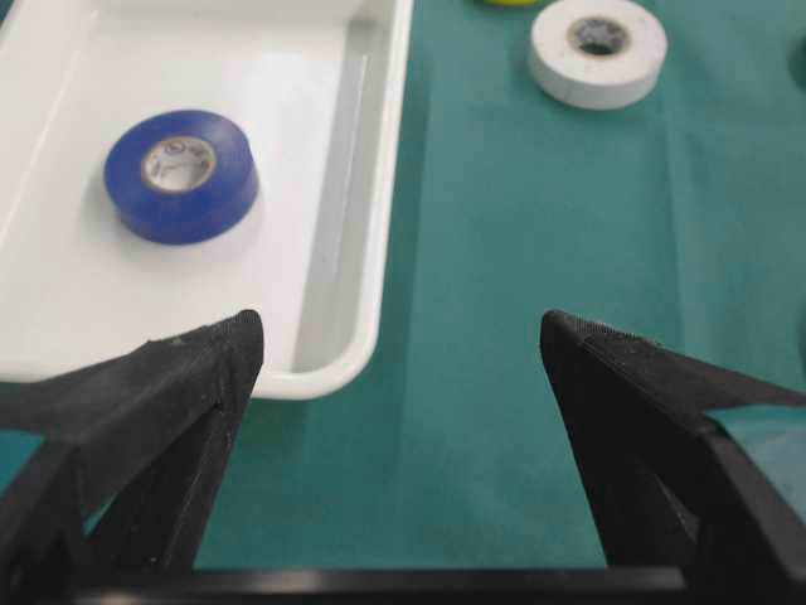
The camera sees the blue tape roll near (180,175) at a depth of 420 millimeters.
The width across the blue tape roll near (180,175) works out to 72 millimeters.
